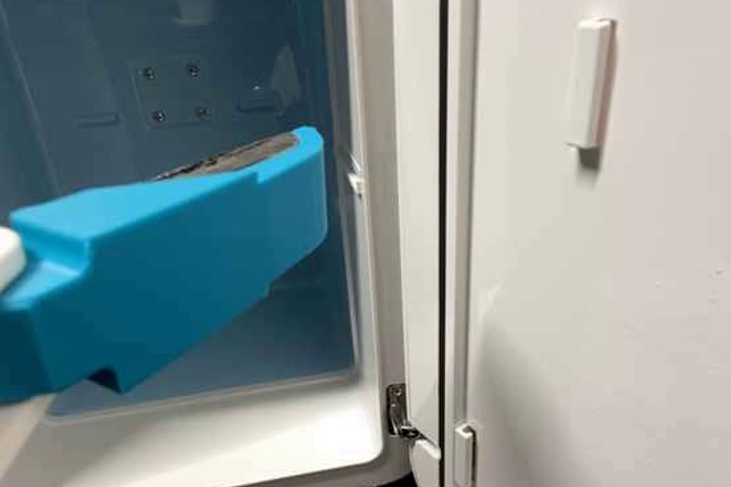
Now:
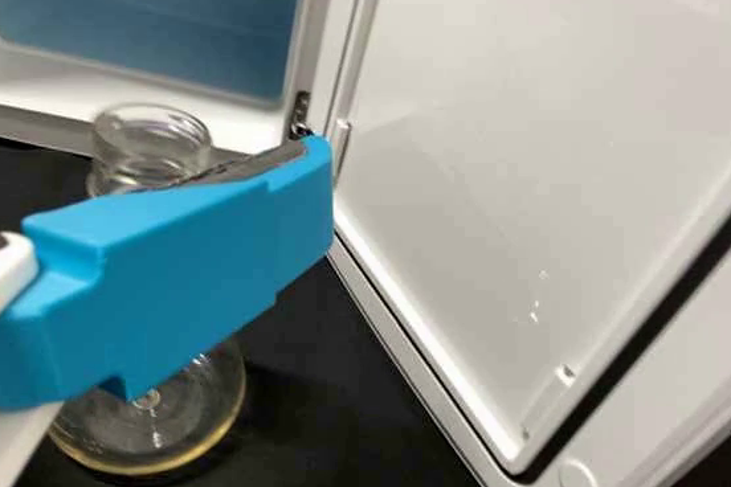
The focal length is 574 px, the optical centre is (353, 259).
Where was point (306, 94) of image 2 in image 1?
[398, 385]
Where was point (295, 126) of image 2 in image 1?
[398, 428]
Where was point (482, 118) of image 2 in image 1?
[706, 466]
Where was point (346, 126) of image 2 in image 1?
[468, 433]
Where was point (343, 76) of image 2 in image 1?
[448, 381]
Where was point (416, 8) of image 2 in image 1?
[533, 317]
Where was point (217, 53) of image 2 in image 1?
[269, 333]
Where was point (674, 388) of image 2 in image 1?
out of view
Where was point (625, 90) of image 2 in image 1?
out of view
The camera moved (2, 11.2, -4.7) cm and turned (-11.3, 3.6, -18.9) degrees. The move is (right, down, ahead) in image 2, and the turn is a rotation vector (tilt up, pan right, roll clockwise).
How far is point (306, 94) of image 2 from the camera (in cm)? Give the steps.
Match in image 1: (398, 385)
Lens distortion: small
Corrected for the turn = (398, 385) rotated by (11.3, -3.6, 18.9) degrees = (338, 273)
Disparity in y = 273 - 94 = 179 px
Pixels from centre = 273 - 259 = 14 px
Depth = (focal length × move down - pixels from centre × move ahead) / disparity = (574 × 11.2 - 14 × (-4.7)) / 179 = (6428.8 - (-65.8)) / 179 = 6494.6 / 179 = 36.3 cm
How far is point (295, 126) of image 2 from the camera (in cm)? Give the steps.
Match in image 1: (398, 428)
Lens distortion: small
Corrected for the turn = (398, 428) rotated by (11.3, -3.6, 18.9) degrees = (325, 312)
Disparity in y = 312 - 126 = 186 px
Pixels from centre = 312 - 259 = 53 px
Depth = (focal length × move down - pixels from centre × move ahead) / disparity = (574 × 11.2 - 53 × (-4.7)) / 186 = (6428.8 - (-249.1)) / 186 = 6677.9 / 186 = 35.9 cm
